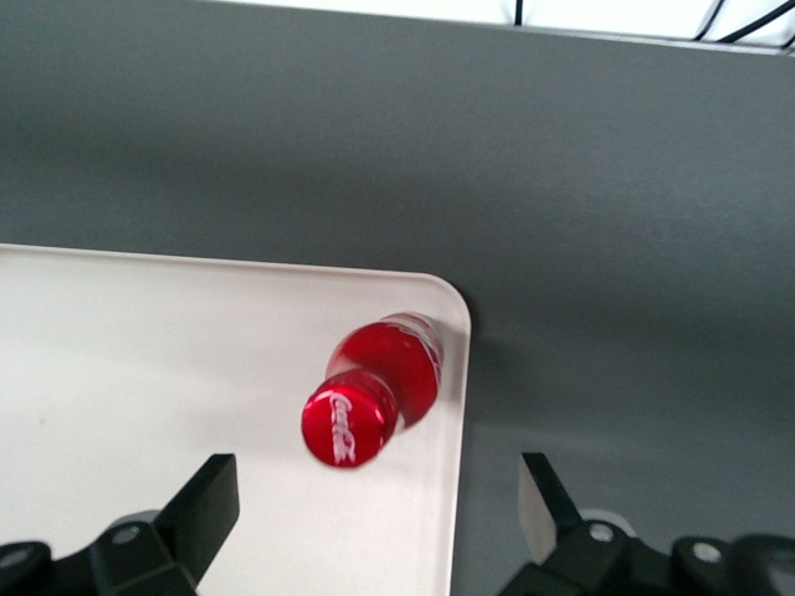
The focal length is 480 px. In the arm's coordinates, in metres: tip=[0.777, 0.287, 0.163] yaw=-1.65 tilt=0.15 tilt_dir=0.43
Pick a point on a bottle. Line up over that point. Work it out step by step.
Bottle: at (372, 397)
Where the gripper would land: (379, 448)
Gap right in the image ≈ -0.002 m
Gap up in the image ≈ 0.018 m
Image right, in the arm's axes = (cos(yaw), sin(yaw)) = (cos(-1.65), sin(-1.65)) = (-0.079, -0.997)
Image up, in the arm's axes = (-sin(yaw), cos(yaw)) = (0.997, -0.079)
Move = gap right * image right + gap up * image up = -0.002 * (-0.079, -0.997) + 0.018 * (0.997, -0.079) = (0.018, 0.001) m
Target = tip + move = (0.777, 0.287) + (0.018, 0.001) = (0.795, 0.288) m
Length of the move = sqrt(0.018^2 + 0.001^2) = 0.018 m
Lined up before the move (within 0.02 m)? 0.018 < 0.02, so yes
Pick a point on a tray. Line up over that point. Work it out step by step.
Tray: at (150, 373)
Where the gripper would land: (379, 448)
Gap right in the image ≈ -0.182 m
Gap up in the image ≈ 0.004 m
Image right, in the arm's axes = (cos(yaw), sin(yaw)) = (cos(-1.65), sin(-1.65)) = (-0.079, -0.997)
Image up, in the arm's axes = (-sin(yaw), cos(yaw)) = (0.997, -0.079)
Move = gap right * image right + gap up * image up = -0.182 * (-0.079, -0.997) + 0.004 * (0.997, -0.079) = (0.018, 0.181) m
Target = tip + move = (0.777, 0.287) + (0.018, 0.181) = (0.795, 0.468) m
Length of the move = sqrt(0.018^2 + 0.181^2) = 0.182 m
Lined up before the move (within 0.02 m)? 0.182 >= 0.02, so no
